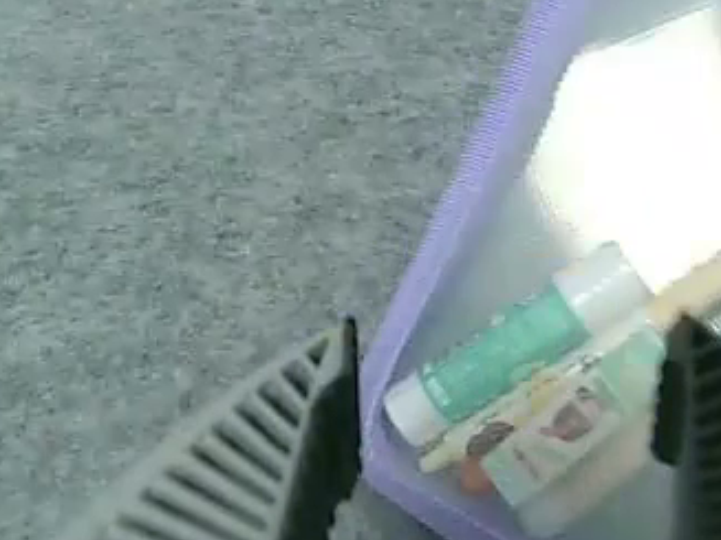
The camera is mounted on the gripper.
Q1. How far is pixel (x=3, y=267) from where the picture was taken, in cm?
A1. 34.1 centimeters

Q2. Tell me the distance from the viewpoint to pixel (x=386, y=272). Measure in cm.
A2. 34.1 centimeters

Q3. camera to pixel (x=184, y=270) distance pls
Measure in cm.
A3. 34.1 centimeters

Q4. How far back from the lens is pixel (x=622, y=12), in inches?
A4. 10.9 inches

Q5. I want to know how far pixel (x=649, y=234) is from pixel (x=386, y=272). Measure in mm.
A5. 103 millimeters

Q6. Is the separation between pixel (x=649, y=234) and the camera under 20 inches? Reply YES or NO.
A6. YES

